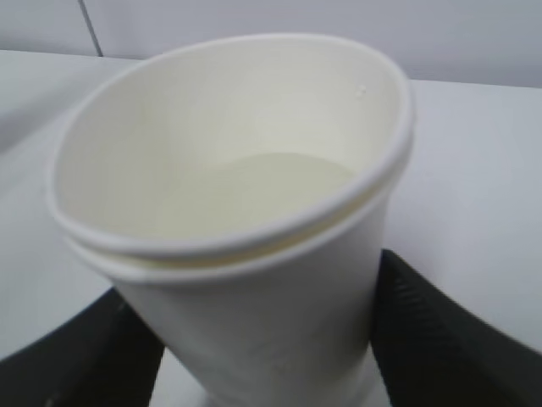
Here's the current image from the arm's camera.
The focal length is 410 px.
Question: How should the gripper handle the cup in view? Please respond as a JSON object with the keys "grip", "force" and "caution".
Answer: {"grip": "hold the outer wall from opposite sides", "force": "gentle", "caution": "avoid squeezing hard enough to deform the wall"}

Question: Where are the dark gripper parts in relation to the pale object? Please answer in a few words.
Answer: On either side of it

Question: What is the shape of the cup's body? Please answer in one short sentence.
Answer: It is a tapered cylinder that narrows from a round rim towards the base.

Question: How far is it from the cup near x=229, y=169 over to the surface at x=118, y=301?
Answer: ~5.3 cm

